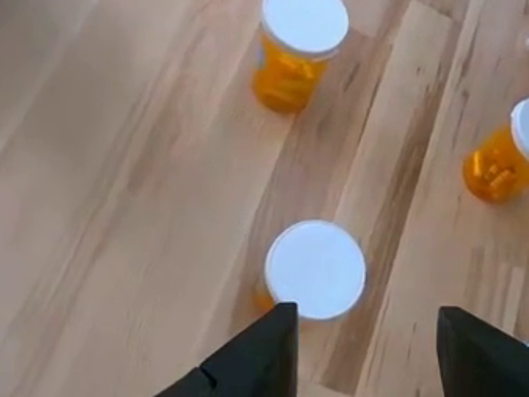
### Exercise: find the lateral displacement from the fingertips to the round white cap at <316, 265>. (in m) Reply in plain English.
The left-right offset of the round white cap at <316, 265> with respect to the end effector is 0.016 m to the left.

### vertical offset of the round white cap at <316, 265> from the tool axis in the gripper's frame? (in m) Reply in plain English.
The up/down move of the end effector in its own frame that lines it up with the round white cap at <316, 265> is 0.030 m down.

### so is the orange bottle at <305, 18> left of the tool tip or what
yes

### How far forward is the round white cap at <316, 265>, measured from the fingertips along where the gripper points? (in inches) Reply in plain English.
Along the gripper's pointing direction, the round white cap at <316, 265> lies ahead of the fingertips by 4.4 in.

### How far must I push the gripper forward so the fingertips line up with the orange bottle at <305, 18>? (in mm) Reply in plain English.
The approach depth from the fingertips to the orange bottle at <305, 18> is about 186 mm.

